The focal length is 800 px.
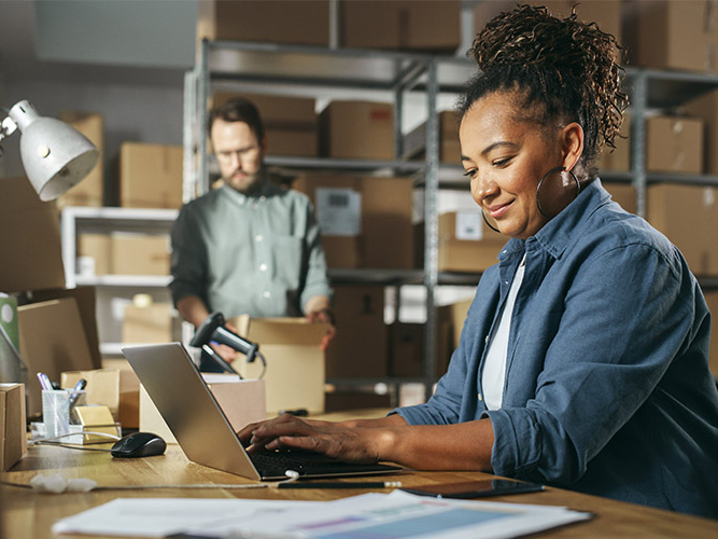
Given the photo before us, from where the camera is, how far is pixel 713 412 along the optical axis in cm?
104

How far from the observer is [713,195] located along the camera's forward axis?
3590 millimetres

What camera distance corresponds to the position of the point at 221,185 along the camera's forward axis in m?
2.91

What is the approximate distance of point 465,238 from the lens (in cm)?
350

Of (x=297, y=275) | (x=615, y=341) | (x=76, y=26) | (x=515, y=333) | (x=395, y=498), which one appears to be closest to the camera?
(x=395, y=498)

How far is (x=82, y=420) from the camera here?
143 cm

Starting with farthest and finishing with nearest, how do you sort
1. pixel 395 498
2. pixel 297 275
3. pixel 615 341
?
pixel 297 275
pixel 615 341
pixel 395 498

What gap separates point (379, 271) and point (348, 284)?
24cm

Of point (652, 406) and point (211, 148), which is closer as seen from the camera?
point (652, 406)

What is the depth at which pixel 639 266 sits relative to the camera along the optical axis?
0.97 meters

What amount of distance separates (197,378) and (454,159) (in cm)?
275

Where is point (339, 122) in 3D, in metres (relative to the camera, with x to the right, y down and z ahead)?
(-0.08, -0.64, 3.48)

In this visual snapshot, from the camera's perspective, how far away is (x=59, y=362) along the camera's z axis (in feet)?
6.20

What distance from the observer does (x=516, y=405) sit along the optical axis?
3.48 feet

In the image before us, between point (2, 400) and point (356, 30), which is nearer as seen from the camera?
point (2, 400)

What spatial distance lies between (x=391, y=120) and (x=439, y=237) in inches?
22.2

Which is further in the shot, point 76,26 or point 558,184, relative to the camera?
point 76,26

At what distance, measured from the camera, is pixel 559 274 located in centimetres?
106

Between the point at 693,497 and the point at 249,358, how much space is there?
3.23 feet

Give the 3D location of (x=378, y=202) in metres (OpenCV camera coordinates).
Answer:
(0.09, -0.29, 3.50)

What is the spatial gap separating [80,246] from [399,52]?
2397 millimetres

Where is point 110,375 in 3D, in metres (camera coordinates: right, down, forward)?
(-0.50, 0.21, 1.60)

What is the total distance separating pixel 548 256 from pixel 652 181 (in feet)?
9.54
